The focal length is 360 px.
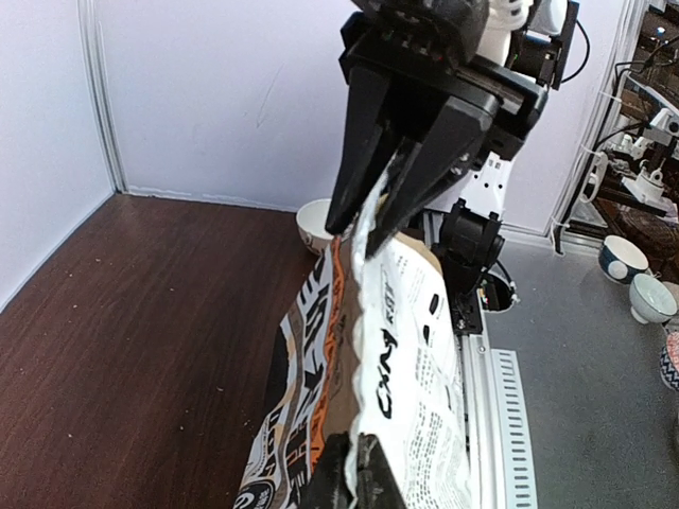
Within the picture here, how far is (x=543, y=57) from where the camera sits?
345 mm

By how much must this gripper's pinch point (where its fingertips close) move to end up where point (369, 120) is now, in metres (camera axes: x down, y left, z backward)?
(-0.117, -0.008, -0.055)

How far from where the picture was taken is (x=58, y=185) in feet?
1.811

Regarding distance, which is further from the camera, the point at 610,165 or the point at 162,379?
the point at 610,165

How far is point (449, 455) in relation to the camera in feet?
0.608

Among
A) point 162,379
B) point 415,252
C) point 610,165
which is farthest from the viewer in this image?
point 610,165

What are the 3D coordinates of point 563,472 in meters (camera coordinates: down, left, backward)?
(0.245, -0.255, -0.321)

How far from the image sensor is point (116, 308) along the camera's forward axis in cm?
46.1

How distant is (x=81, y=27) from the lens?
1.585 feet

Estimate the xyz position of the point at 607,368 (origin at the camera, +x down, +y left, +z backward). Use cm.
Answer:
(15.8, -39.8, -43.6)

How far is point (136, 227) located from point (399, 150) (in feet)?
2.021

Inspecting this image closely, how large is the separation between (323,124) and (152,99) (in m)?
0.377

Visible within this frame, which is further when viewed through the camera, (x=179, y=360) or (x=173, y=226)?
(x=173, y=226)

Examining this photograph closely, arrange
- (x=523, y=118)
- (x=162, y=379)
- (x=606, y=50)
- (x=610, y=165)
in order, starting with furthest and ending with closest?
(x=610, y=165)
(x=606, y=50)
(x=162, y=379)
(x=523, y=118)

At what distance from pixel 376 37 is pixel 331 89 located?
1.606ft

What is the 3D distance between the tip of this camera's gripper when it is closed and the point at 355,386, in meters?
0.022

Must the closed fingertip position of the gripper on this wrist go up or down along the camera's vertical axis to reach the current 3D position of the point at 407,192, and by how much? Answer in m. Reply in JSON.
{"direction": "up", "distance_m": 0.084}

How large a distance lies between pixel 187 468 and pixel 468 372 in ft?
1.168

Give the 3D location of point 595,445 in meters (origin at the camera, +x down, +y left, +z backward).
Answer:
(0.231, -0.317, -0.343)

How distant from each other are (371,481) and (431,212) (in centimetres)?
68.6

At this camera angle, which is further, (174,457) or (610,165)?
(610,165)

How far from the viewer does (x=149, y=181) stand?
29.32 inches

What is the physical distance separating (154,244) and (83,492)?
0.432m

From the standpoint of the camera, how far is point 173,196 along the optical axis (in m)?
0.766

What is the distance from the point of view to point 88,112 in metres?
0.592

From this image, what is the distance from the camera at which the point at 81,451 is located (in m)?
0.293

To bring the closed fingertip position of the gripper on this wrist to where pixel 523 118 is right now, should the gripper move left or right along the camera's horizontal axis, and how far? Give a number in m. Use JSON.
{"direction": "right", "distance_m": 0.081}
